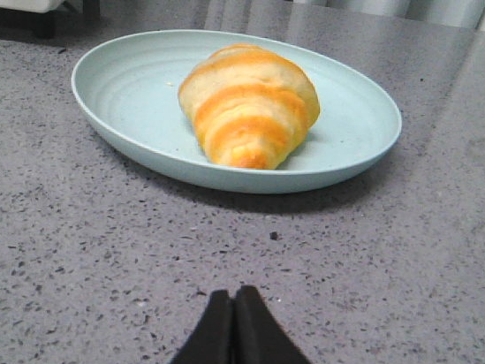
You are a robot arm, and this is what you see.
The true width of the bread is 3 inches.
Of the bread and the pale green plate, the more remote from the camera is the pale green plate.
